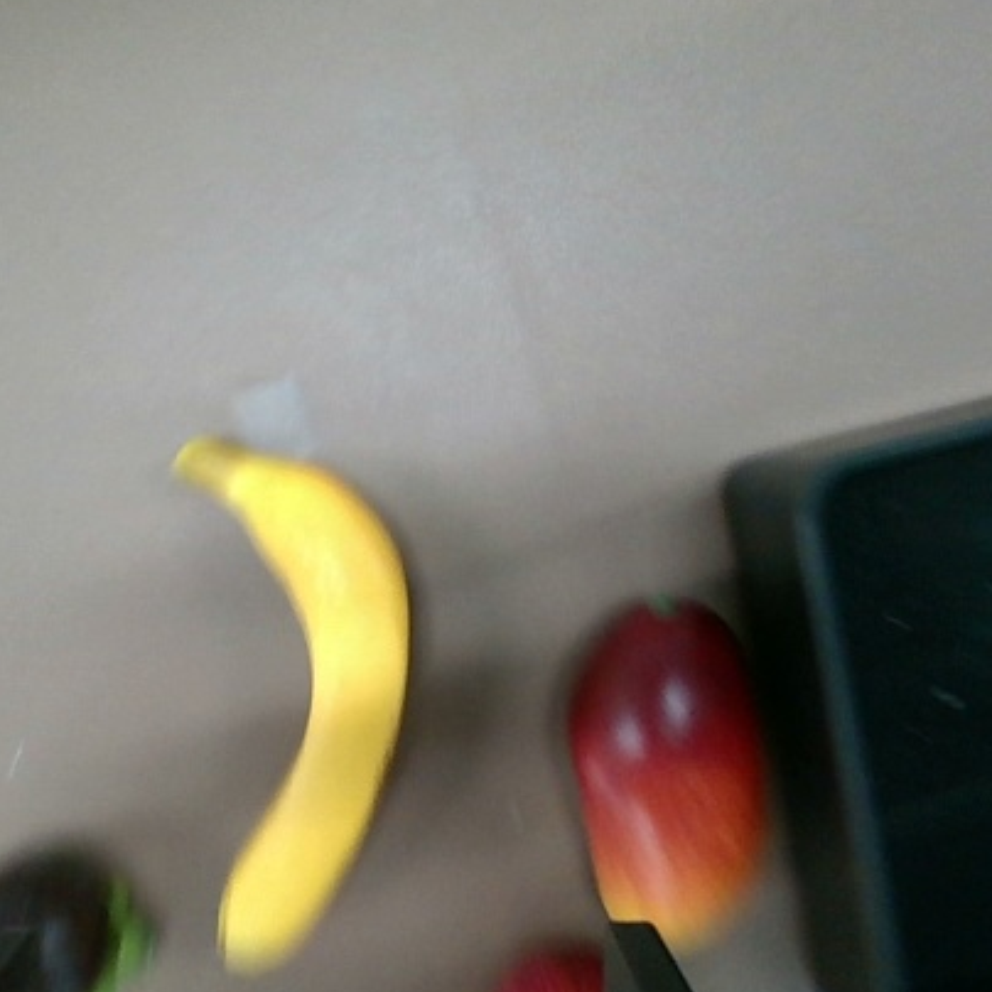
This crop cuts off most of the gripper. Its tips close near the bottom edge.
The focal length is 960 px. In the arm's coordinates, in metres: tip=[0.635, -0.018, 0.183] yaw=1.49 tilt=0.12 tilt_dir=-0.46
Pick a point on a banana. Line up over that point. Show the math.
Banana: pixel (322, 701)
Spot straight below the gripper: (380, 682)
Error right in the picture ≈ -0.020 m
Error up in the picture ≈ -0.007 m
Picture right, in the arm's axes = (cos(yaw), sin(yaw)) = (cos(1.49), sin(1.49)) = (0.081, 0.997)
Picture up, in the arm's axes = (-sin(yaw), cos(yaw)) = (-0.997, 0.081)
Move = error right × picture right + error up × picture up = -0.020 × (0.081, 0.997) + (-0.007) × (-0.997, 0.081) = (0.005, -0.021) m
Target = tip + move = (0.635, -0.018) + (0.005, -0.021) = (0.640, -0.039) m
Distance to move = √(0.005² + (-0.021)²) = 0.022 m
Already lined up (within 0.02 m)? 0.022 ≥ 0.02, so no
